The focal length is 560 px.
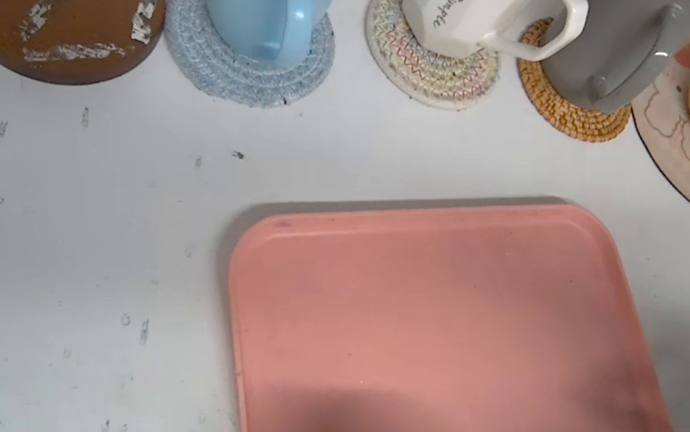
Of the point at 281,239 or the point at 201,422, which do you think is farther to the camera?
the point at 281,239

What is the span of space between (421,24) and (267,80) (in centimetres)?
11.1

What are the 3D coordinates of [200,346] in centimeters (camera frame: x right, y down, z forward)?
(-7.4, 6.4, 29.4)

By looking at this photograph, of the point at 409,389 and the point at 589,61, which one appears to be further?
the point at 589,61

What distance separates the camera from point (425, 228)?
14.07 inches

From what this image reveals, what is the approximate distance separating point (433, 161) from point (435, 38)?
7.8 cm

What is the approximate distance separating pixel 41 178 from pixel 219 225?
92mm

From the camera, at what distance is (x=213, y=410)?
284 mm

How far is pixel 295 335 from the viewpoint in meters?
0.307

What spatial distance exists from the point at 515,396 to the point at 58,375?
0.819ft

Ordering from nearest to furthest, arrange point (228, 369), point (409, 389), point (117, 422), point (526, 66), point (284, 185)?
point (117, 422) → point (228, 369) → point (409, 389) → point (284, 185) → point (526, 66)

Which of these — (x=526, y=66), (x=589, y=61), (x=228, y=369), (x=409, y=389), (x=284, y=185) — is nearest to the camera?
(x=228, y=369)

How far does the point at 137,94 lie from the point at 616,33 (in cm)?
30.9

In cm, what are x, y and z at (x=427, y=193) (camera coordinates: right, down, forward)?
(5.6, -1.3, 37.3)

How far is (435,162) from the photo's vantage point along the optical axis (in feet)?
1.260

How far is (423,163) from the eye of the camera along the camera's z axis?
0.382 m

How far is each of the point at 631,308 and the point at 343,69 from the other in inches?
9.75

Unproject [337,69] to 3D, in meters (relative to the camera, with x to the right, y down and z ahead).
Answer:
(-0.004, -0.091, 0.387)

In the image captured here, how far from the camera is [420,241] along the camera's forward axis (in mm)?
353

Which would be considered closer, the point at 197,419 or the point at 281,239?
the point at 197,419

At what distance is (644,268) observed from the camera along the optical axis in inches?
16.06

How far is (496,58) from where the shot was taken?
1.413 feet

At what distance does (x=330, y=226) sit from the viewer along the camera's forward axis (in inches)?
13.18
